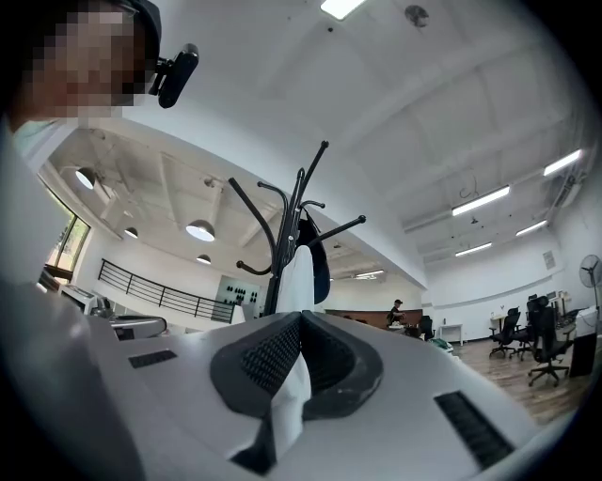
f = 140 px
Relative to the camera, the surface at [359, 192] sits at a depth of 2.10 meters.
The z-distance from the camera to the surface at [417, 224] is 3.05 meters.
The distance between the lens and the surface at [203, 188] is 3.02 meters.
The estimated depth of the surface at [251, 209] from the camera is 0.30 meters.
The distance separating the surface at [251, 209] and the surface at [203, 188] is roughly 3.82 meters.
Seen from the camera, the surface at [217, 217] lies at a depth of 4.17 meters.
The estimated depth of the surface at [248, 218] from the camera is 4.23 meters.
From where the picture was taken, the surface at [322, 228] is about 1.55 meters away.
